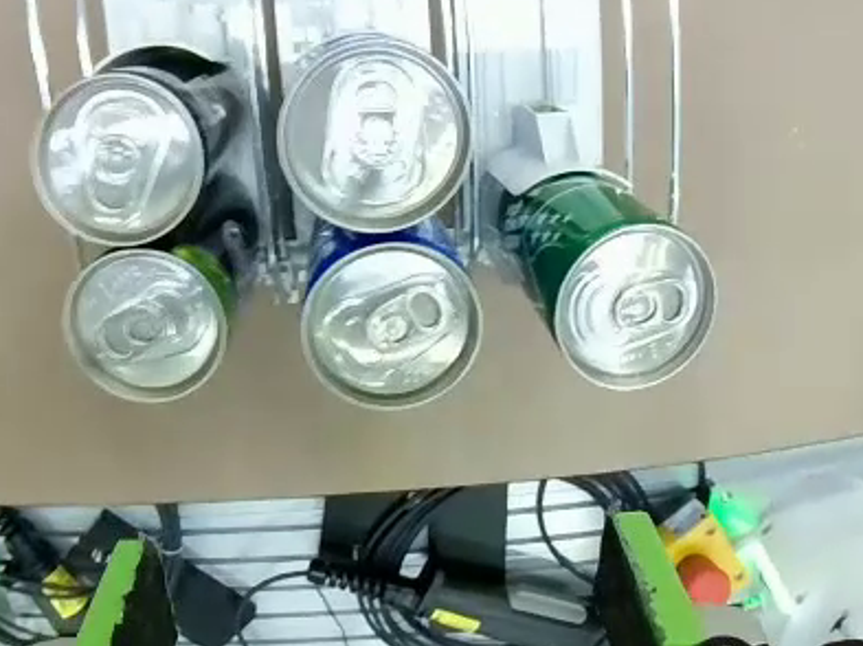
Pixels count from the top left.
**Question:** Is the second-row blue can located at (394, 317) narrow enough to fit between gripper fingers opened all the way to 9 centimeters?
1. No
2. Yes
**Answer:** 2

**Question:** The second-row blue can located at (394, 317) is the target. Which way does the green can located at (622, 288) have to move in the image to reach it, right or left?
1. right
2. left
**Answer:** 2

